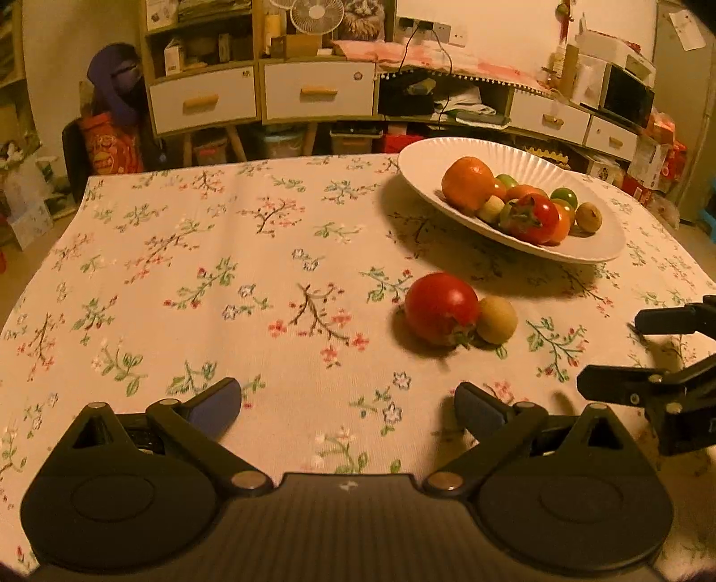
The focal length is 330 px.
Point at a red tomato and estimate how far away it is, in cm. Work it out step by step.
Location: (441, 304)
Opposite edges: (408, 291), (474, 327)
Apparent size = √((474 - 408)² + (327 - 291)²) = 75 px
Actual size ≈ 3.8 cm
Distance = focal length × actual size / apparent size = 330 × 3.8 / 75 = 16.7 cm
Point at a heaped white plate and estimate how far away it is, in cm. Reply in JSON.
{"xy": [424, 162], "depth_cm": 27.6}
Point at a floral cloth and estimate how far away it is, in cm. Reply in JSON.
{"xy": [272, 276], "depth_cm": 20.7}
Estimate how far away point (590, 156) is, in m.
1.18
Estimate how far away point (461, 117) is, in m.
1.02
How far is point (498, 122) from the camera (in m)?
1.03
